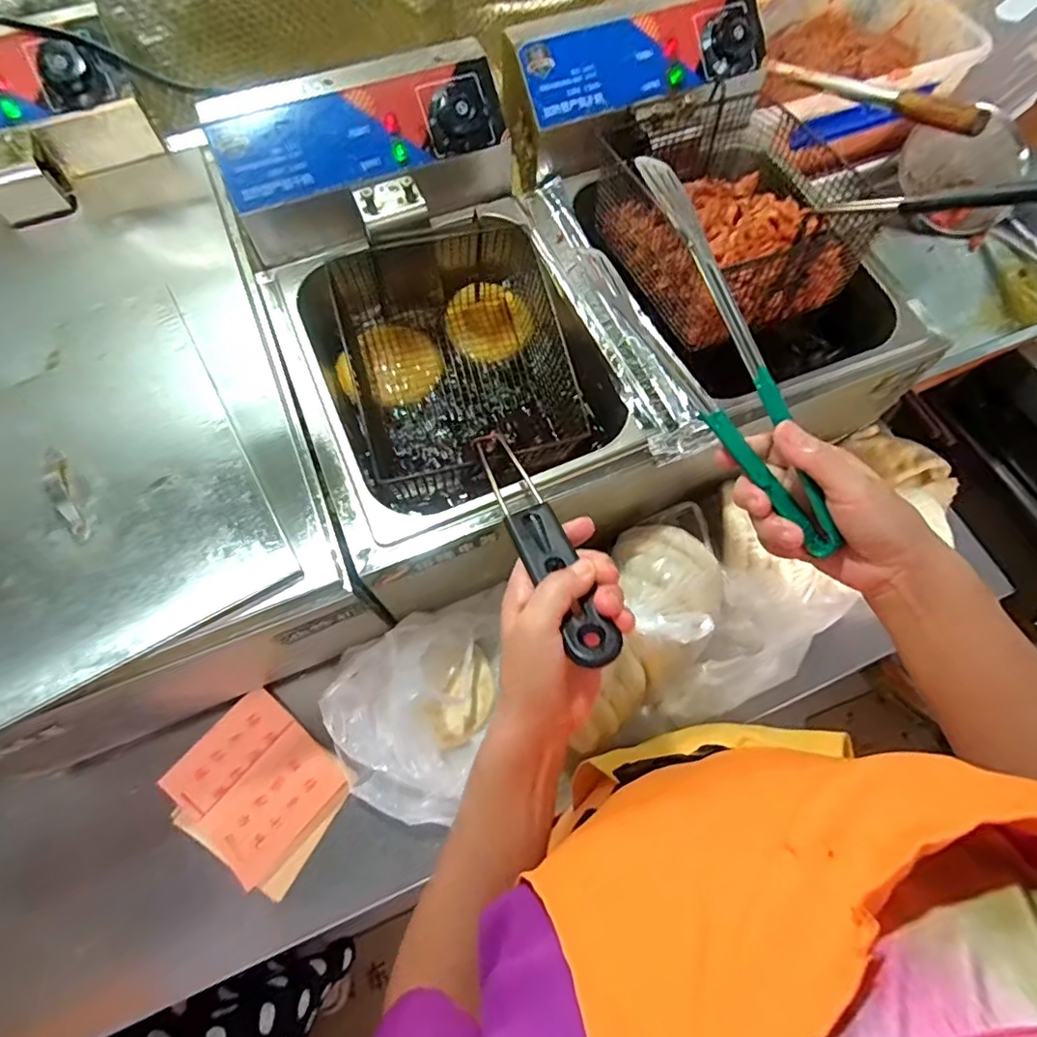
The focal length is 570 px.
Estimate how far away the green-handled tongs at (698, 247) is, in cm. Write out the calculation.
Edge pixels: (634, 160), (821, 557)
Real size ≈ 30.5 cm
Size in the image = √((821 − 634)² + (557 − 160)²) = 439 px
Depth = focal length × real size ÷ size in the image = 570 × 30.5 ÷ 439 = 39.6 cm
